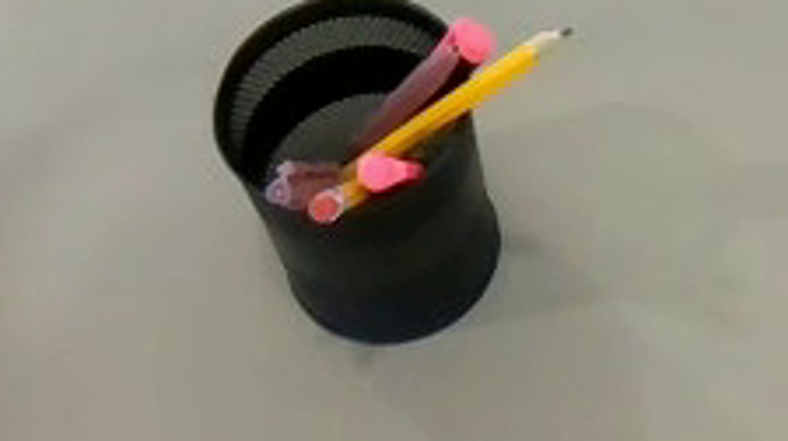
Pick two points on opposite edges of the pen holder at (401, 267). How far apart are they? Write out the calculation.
True size ≈ 12.4 cm
Edges: (308, 5), (404, 341)
Size in the image = √((404 − 308)² + (341 − 5)²) = 349 px
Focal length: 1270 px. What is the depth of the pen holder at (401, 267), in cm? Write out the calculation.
Distance = focal length × true size / size in the image = 1270 × 12.4 / 349 = 45.1 cm
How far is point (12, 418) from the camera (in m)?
0.474
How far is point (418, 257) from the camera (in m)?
0.414
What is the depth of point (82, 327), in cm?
48.4
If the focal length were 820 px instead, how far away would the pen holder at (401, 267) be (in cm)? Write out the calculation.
Distance = focal length × true size / size in the image = 820 × 12.4 / 349 = 29.1 cm
